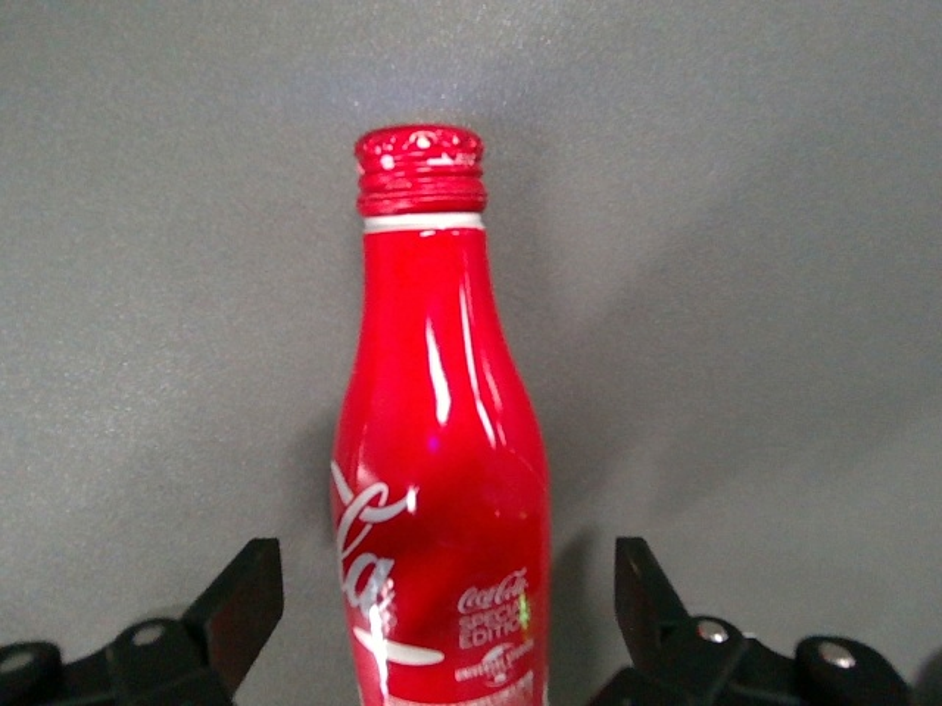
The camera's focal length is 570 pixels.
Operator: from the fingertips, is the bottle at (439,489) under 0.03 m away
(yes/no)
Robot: No
